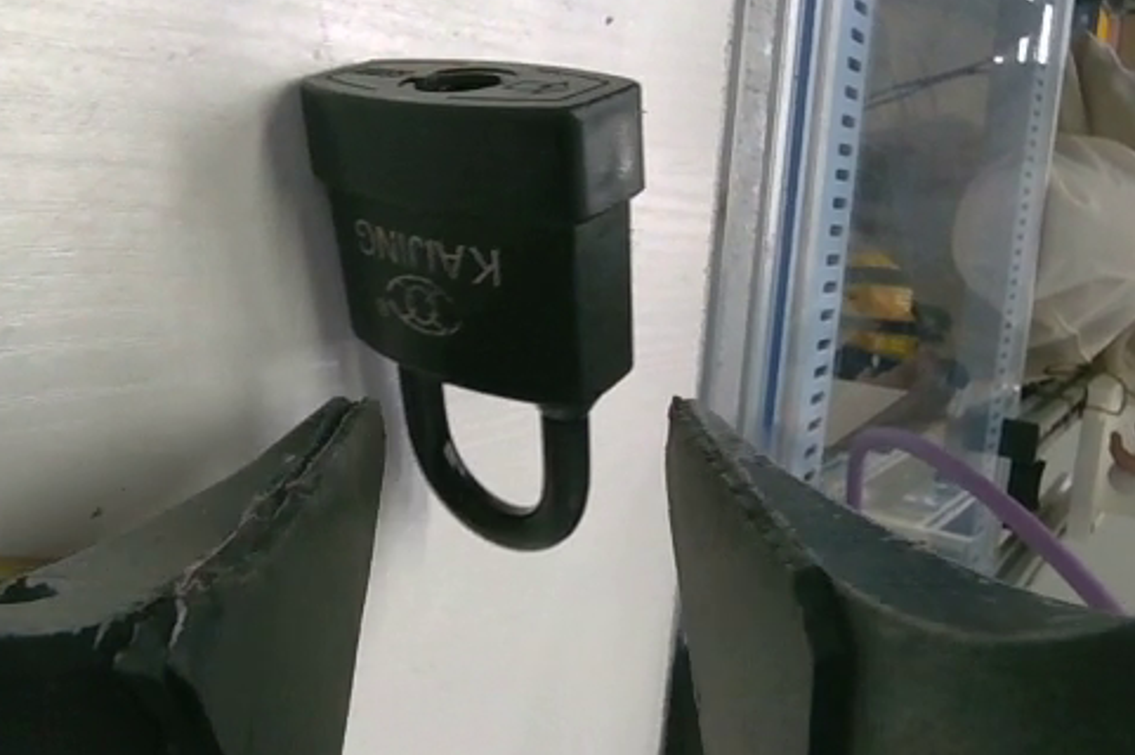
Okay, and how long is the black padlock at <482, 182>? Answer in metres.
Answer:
0.084 m or so.
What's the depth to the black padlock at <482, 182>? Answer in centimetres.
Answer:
Around 13.0 cm.
